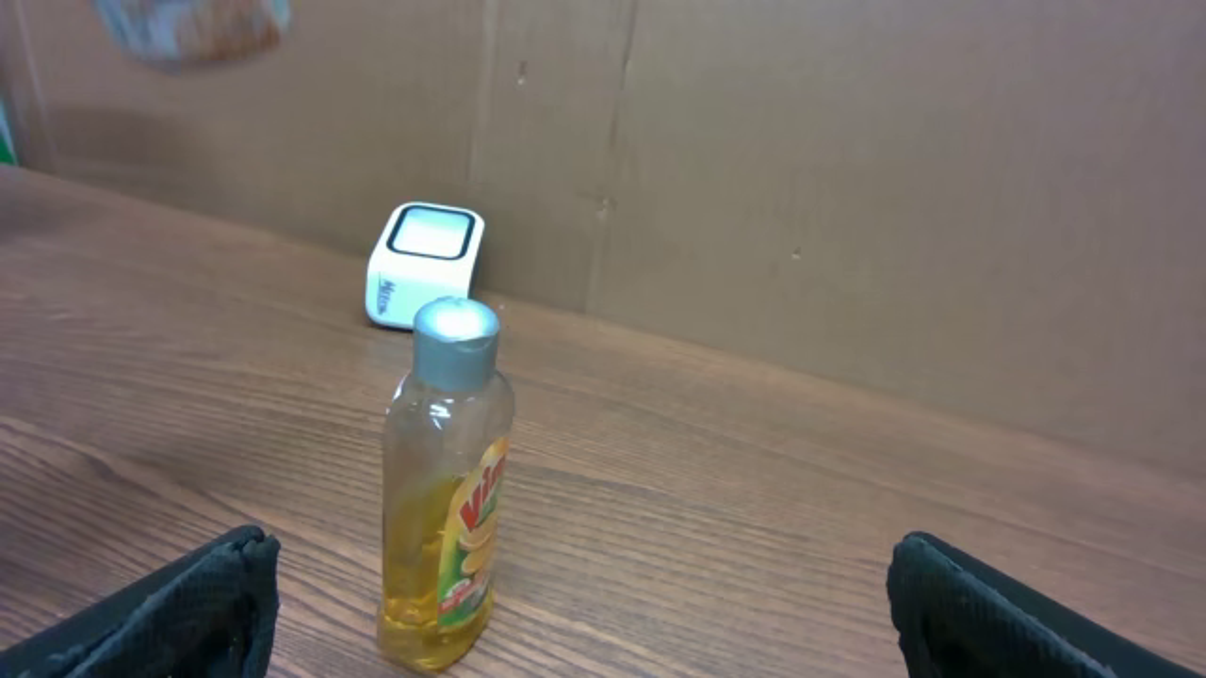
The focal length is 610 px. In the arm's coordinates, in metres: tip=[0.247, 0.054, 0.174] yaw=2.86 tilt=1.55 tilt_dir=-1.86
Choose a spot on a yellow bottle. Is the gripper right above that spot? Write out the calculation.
Yellow bottle: pixel (449, 417)
Going straight down, the gripper lands: below the image
Gap right in the image ~ -0.044 m
Gap up in the image ~ 0.117 m
Image right, in the arm's axes = (cos(yaw), sin(yaw)) = (cos(2.86), sin(2.86)) = (-0.961, 0.278)
Image up, in the arm's axes = (-sin(yaw), cos(yaw)) = (-0.278, -0.961)
Move = gap right * image right + gap up * image up = -0.044 * (-0.961, 0.278) + 0.117 * (-0.278, -0.961) = (0.010, -0.125) m
New position = tip + move = (0.247, 0.054) + (0.010, -0.125) = (0.257, -0.071) m
Length of the move = sqrt(0.010**2 + (-0.125)**2) = 0.125 m
Lined up (within 0.02 m)? 0.125 >= 0.02, so no
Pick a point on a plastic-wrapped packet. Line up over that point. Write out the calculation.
Plastic-wrapped packet: pixel (174, 31)
Going straight down, the gripper lands: below the image
Gap right in the image ~ -0.160 m
Gap up in the image ~ 0.167 m
Image right, in the arm's axes = (cos(yaw), sin(yaw)) = (cos(2.86), sin(2.86)) = (-0.961, 0.278)
Image up, in the arm's axes = (-sin(yaw), cos(yaw)) = (-0.278, -0.961)
Move = gap right * image right + gap up * image up = -0.160 * (-0.961, 0.278) + 0.167 * (-0.278, -0.961) = (0.107, -0.205) m
New position = tip + move = (0.247, 0.054) + (0.107, -0.205) = (0.354, -0.151) m
Length of the move = sqrt(0.107**2 + (-0.205)**2) = 0.231 m
Already lined up (within 0.02 m)? 0.231 >= 0.02, so no
